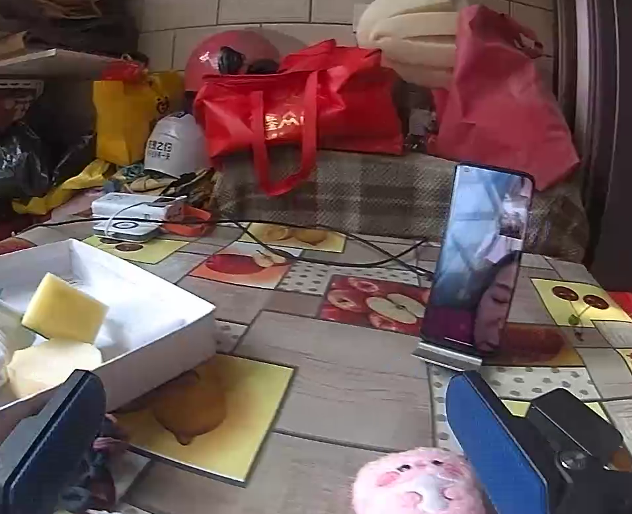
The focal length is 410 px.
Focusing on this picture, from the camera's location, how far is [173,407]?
0.794 ft

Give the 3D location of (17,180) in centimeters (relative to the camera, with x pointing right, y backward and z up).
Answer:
(-77.8, -84.9, 20.4)

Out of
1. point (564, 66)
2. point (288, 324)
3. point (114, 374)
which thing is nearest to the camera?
point (114, 374)

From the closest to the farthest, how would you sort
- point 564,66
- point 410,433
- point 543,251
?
point 410,433, point 543,251, point 564,66

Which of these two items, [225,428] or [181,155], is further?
[181,155]

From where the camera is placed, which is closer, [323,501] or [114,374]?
[323,501]

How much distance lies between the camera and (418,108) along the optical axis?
84.7 centimetres

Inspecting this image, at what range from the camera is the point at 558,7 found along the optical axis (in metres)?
0.69

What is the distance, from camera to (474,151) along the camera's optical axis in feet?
2.21

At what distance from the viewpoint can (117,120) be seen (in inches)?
34.11

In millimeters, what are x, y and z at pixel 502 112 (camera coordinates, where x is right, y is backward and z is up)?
(332, -631, 250)

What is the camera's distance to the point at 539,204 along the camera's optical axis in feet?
2.06

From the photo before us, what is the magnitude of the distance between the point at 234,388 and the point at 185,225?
0.40m

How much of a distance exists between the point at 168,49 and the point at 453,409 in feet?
4.13

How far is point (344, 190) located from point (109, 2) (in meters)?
0.95

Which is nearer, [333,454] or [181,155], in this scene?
[333,454]

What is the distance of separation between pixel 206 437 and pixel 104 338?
14.0cm

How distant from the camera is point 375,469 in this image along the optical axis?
169mm

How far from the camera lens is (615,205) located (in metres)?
0.61

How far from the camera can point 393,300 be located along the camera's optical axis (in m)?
0.43

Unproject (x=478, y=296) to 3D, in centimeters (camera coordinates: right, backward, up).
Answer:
(13.8, -32.4, -3.3)

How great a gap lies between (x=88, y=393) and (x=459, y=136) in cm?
72.3
